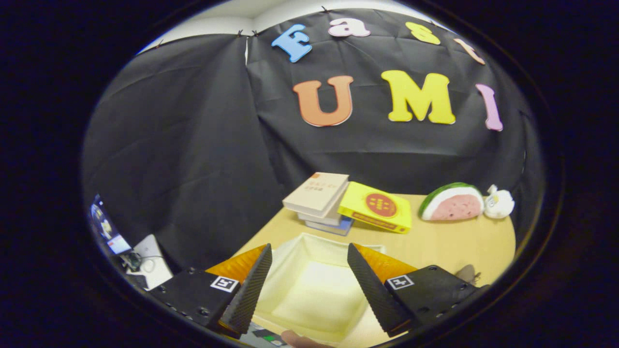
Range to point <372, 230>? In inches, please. 18.9 inches
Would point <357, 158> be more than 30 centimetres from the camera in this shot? Yes
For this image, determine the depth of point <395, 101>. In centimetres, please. 58.9 centimetres
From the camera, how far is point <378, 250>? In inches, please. 9.8 inches
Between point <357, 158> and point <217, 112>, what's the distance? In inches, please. 33.4 inches
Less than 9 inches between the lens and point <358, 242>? No
